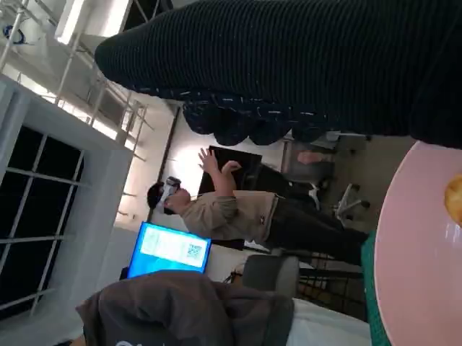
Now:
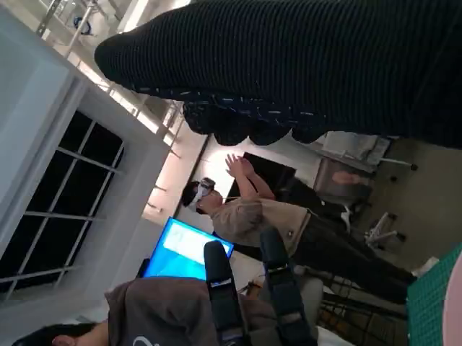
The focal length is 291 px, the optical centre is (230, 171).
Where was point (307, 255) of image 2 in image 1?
[281, 236]
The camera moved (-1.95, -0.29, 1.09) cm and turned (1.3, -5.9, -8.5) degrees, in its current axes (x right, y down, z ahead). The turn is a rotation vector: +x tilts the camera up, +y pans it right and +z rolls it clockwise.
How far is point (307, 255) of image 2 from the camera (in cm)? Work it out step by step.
In image 1: (281, 236)
Lens distortion: small
Without the rotation = (281, 236) rotated by (-1.3, 5.9, 8.5) degrees = (302, 254)
Disparity in x = 302 − 307 = -5 px, too small to triangulate
Depth ≈ 118.8 cm
